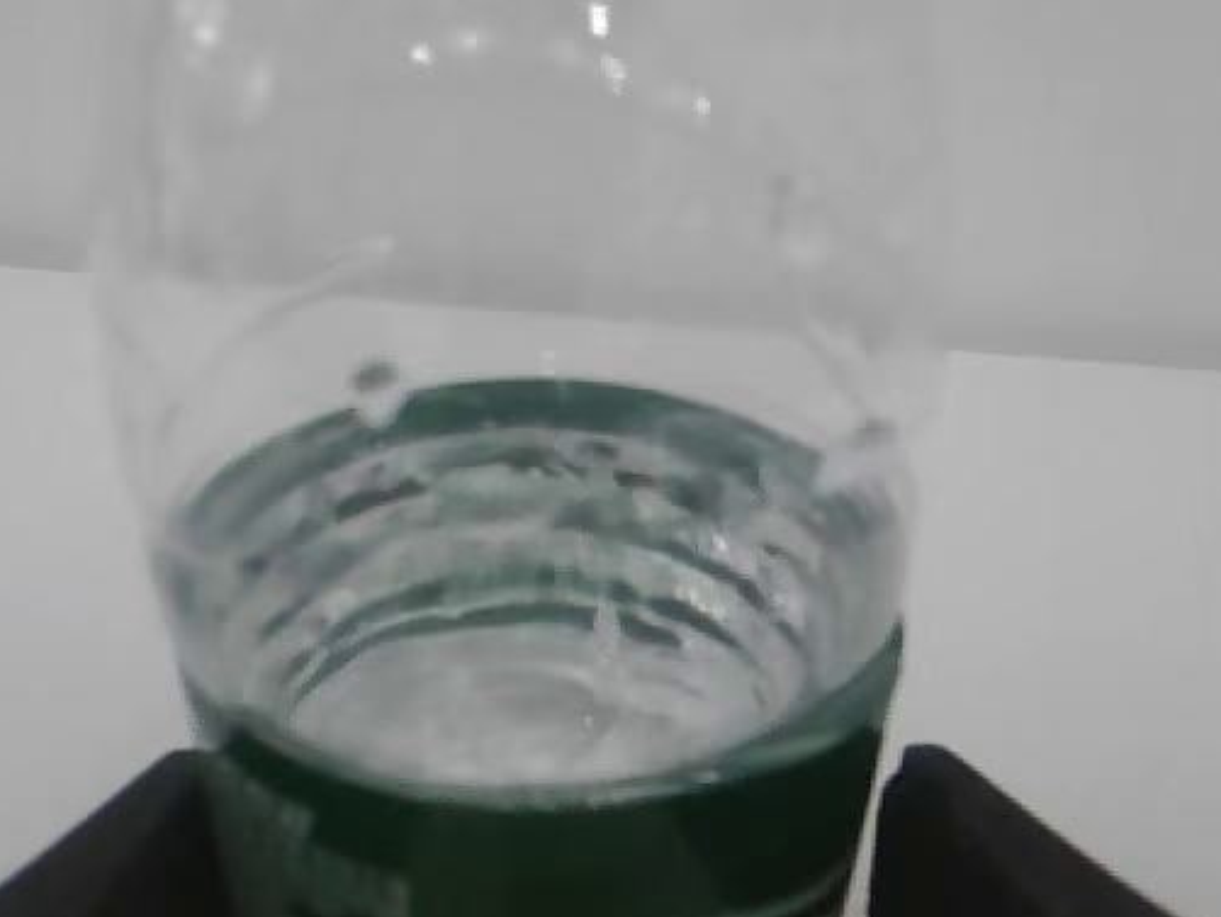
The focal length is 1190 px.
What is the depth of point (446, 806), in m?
0.078
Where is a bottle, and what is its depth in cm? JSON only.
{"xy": [514, 322], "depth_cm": 34.3}
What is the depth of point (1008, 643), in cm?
21.7
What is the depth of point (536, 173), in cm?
33.9
